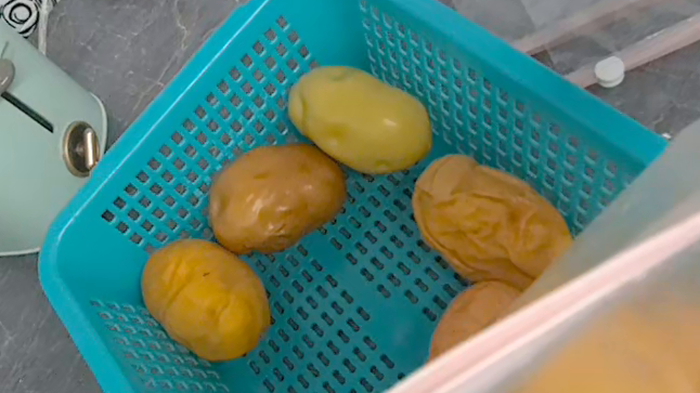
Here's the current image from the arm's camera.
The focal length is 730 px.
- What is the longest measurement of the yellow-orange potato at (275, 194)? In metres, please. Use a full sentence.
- The longest visible dimension of the yellow-orange potato at (275, 194) is 0.085 metres.
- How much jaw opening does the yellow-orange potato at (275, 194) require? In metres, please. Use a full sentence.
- The true width of the yellow-orange potato at (275, 194) is 0.060 metres.
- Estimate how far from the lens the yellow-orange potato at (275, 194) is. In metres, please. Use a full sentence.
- Relative to the camera, the yellow-orange potato at (275, 194) sits at a depth of 0.443 metres.
